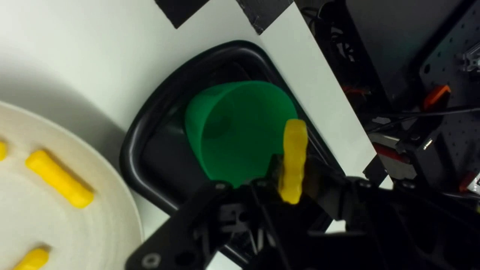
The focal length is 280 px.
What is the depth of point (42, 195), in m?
0.20
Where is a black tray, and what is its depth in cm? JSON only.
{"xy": [159, 154], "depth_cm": 24.1}
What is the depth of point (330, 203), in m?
0.13
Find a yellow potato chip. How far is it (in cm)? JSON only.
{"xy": [295, 144], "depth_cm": 15.1}
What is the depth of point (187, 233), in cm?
9.3
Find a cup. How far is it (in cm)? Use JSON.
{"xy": [244, 131], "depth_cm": 25.3}
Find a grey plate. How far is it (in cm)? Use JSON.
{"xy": [86, 234], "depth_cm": 22.2}
